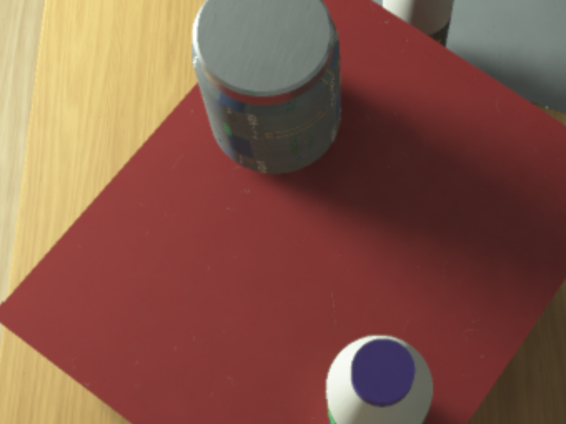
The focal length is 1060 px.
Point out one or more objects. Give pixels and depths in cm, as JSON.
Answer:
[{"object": "jar", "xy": [268, 72], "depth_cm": 58.6}, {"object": "bottle", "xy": [378, 398], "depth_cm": 48.5}]

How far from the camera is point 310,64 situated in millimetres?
586

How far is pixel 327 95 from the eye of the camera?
2.018ft

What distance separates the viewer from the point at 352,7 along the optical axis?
2.385ft

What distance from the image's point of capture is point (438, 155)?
0.687 meters
